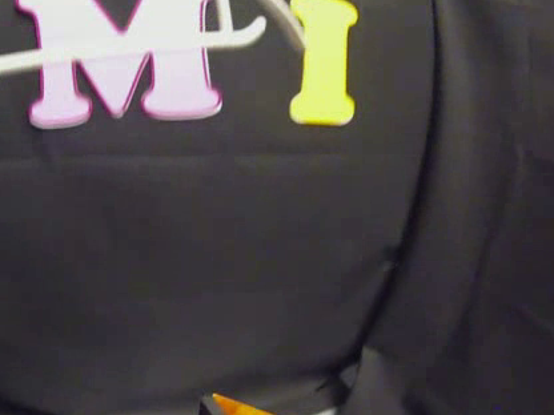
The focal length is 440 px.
Which one's nearer, point (289, 321) or point (140, 208)? Reply in plain English. Checking point (289, 321) against point (140, 208), the one with less depth is point (140, 208).
how far is it point (289, 321) to point (35, 410)
In cm, please. Reply in plain English. The distance from point (289, 321) to point (35, 410) is 72.9 cm.
If I drew a straight line from point (20, 407) to point (13, 401), how long would it be, in cm? Reply in plain English. Point (20, 407) and point (13, 401) sit about 7.1 cm from each other.
How far is point (20, 407) from where the picture was taken, in cm? Reply in plain English. Point (20, 407) sits 86.8 cm from the camera.
Point (35, 410) — depth, in cm? Reply in plain English. Measured from the camera, point (35, 410) is 88.2 cm away.
Please estimate how far point (215, 299) lies from point (84, 365). In cm, please. Reply in plain English. Measured point to point, point (215, 299) and point (84, 365) are 35.6 cm apart.
i need the depth for point (13, 401)
In cm, please. Reply in plain English. Along the camera's viewing axis, point (13, 401) is 82.1 cm out.
